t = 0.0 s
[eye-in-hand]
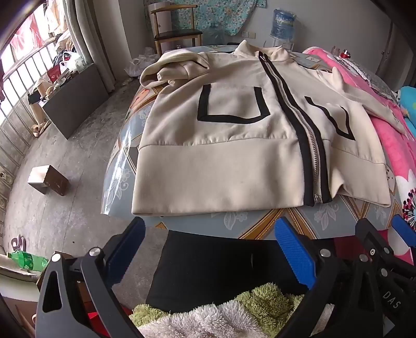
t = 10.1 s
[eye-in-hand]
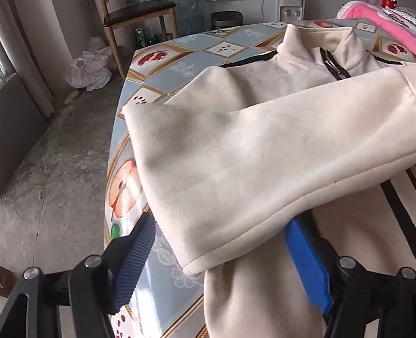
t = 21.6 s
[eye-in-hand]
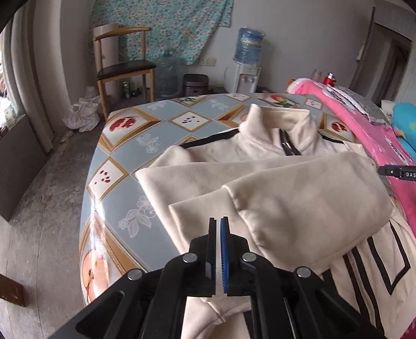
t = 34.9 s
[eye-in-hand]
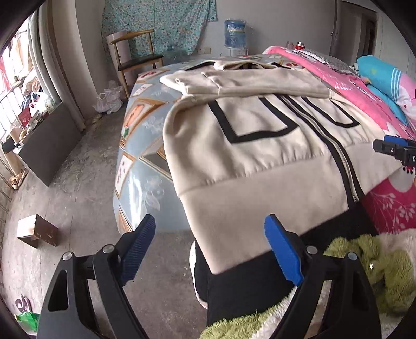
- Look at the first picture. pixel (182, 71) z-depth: 29.0 centimeters.
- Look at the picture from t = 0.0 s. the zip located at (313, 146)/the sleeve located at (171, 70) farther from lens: The sleeve.
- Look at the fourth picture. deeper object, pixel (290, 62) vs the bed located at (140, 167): Pixel (290, 62).
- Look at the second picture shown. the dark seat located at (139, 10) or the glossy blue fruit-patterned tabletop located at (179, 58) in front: The glossy blue fruit-patterned tabletop.
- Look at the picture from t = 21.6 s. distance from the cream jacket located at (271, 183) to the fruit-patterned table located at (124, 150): 24.3 centimeters.
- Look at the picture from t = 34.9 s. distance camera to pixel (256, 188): 16.7 centimeters.
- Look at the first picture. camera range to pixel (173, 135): 21.1 centimeters.
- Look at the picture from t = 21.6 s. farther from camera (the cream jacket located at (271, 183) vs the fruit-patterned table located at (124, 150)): The fruit-patterned table.
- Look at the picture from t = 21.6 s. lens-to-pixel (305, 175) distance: 24.7 centimeters.
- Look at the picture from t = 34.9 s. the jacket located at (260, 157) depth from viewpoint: 18.7 centimeters.
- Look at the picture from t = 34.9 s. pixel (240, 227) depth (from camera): 15.6 centimeters.
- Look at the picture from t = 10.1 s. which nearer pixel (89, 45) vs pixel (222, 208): Pixel (222, 208).
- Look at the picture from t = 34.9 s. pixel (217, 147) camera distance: 19.9 centimeters.
